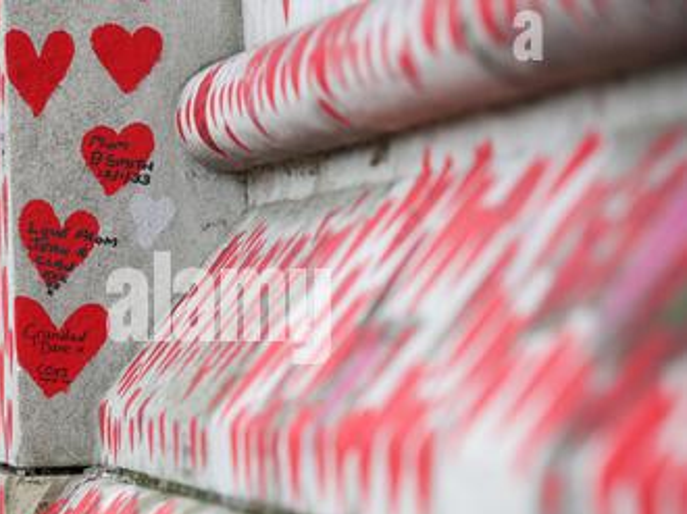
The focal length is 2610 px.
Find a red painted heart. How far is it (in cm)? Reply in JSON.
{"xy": [57, 344], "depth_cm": 206.4}
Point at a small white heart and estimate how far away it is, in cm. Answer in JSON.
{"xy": [150, 217], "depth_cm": 208.7}
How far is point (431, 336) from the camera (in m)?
1.60
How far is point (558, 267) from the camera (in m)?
1.51
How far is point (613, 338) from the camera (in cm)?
142.8
